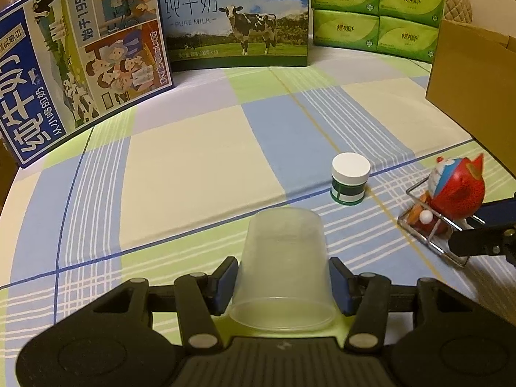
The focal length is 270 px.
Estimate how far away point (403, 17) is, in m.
0.41
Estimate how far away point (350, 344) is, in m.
0.06
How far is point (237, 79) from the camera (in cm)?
38.9
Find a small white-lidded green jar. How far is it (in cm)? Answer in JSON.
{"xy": [350, 179], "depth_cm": 20.5}
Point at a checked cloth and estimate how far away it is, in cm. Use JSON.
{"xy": [180, 162], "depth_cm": 26.1}
